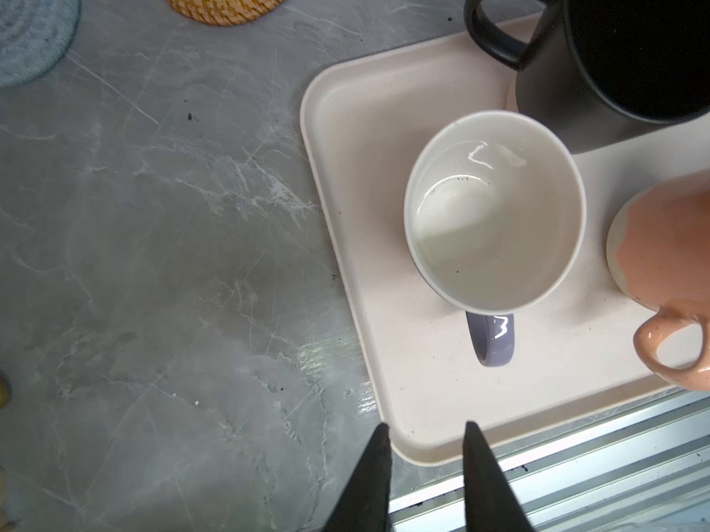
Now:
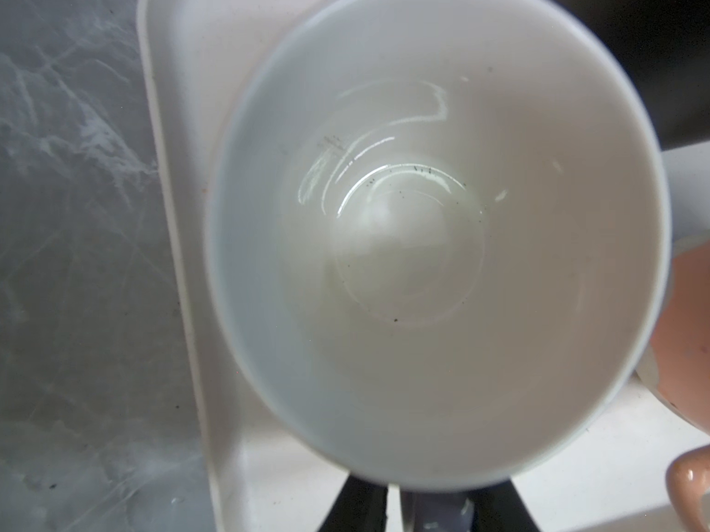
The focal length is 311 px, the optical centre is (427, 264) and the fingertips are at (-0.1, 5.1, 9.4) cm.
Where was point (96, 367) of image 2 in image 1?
[295, 321]
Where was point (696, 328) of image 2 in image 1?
[638, 246]
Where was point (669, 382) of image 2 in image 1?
[633, 285]
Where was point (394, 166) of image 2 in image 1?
[446, 181]
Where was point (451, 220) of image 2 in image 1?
[483, 207]
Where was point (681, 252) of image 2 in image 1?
[632, 203]
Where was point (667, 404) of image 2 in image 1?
[635, 300]
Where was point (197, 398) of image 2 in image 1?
[356, 327]
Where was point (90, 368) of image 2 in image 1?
[292, 322]
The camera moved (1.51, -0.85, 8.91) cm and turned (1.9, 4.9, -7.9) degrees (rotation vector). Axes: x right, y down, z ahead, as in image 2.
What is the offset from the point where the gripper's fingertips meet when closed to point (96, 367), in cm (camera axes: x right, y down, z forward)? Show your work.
In image 1: (295, 321)
Lens distortion: small
With the camera's turn undone = (295, 321) rotated by (-1.9, -4.9, 7.9) degrees = (254, 313)
Shift in x = 254 - 96 = 158 px
Pixels from centre = 254 - 427 = -173 px
Depth = (focal length * move right - pixels from centre * move ahead) / shift = (311 * 1.51 - (-173) * 8.91) / 158 = (469.61 - (-1541.43)) / 158 = 2011.04 / 158 = 12.7 cm
Right of the camera: about -13.5 cm
Down from the camera: about 4.0 cm
Offset = (right, down, depth) - fingertips = (-13.5, 4.0, 12.7) - (-0.1, 5.1, 9.4) = (-13.4, -1.1, 3.3) cm
Would closing now pinch that exact spot? no
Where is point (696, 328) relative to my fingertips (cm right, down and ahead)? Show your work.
In image 1: (638, 246)
Lens distortion: small
With the camera's turn undone = (638, 246) rotated by (-1.9, -4.9, 7.9) degrees = (601, 283)
Shift in x = 601 - 696 = -95 px
Pixels from centre = 601 - 427 = 174 px
Depth = (focal length * move right - pixels from centre * move ahead) / shift = (311 * 1.51 - 174 * 8.91) / (-95) = (469.61 - 1550.34) / (-95) = -1080.73 / (-95) = 11.4 cm
Right of the camera: about 9.9 cm
Down from the camera: about 2.2 cm
Offset = (right, down, depth) - fingertips = (9.9, 2.2, 11.4) - (-0.1, 5.1, 9.4) = (10.0, -2.9, 2.0) cm
Would closing now pinch that exact spot? no
